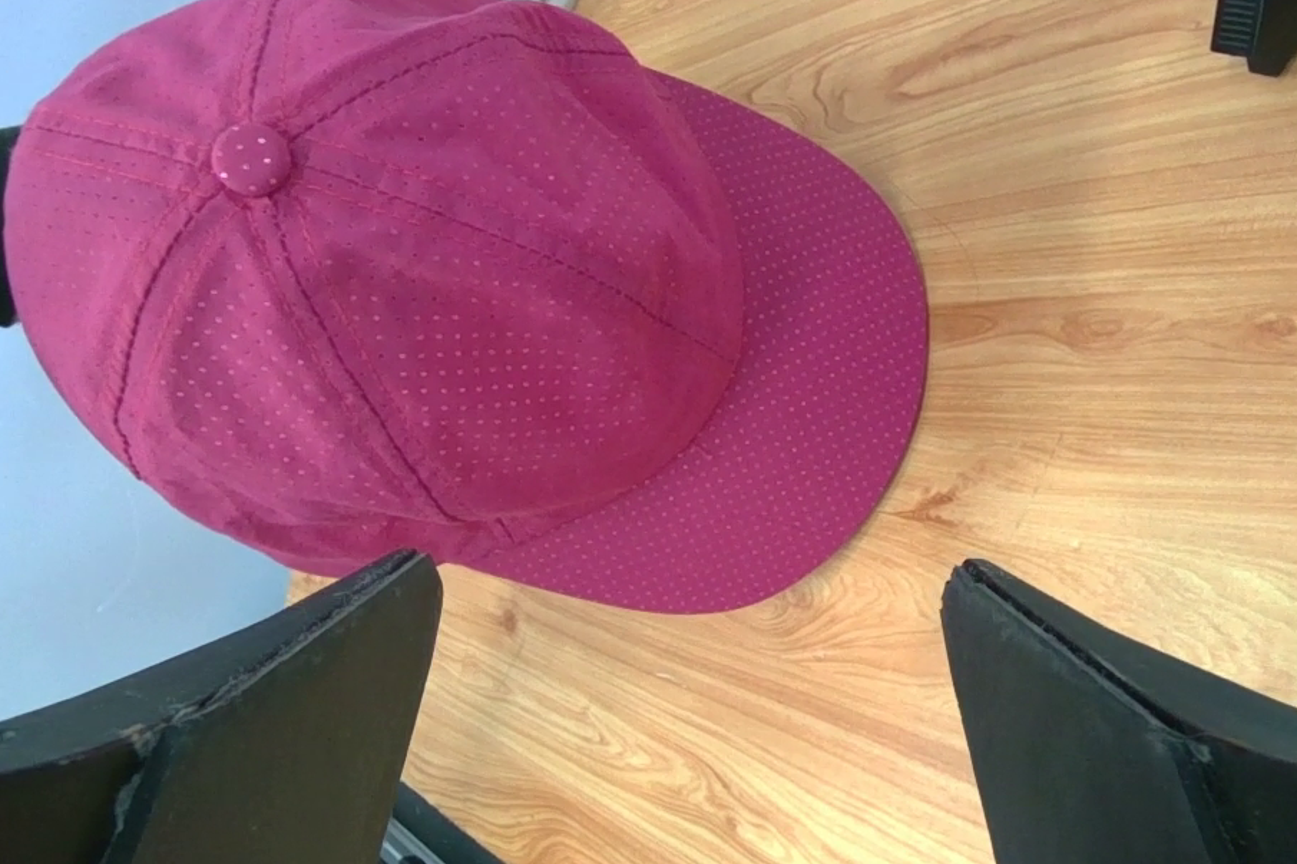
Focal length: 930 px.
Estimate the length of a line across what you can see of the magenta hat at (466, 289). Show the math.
Real size ≈ 26.1 cm
Endpoints: (6, 226), (926, 352)
Size in pixels = sqrt((926 - 6)^2 + (352 - 226)^2) = 929 px
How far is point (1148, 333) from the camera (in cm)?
26.1
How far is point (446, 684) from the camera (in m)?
0.536
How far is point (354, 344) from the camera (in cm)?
20.7
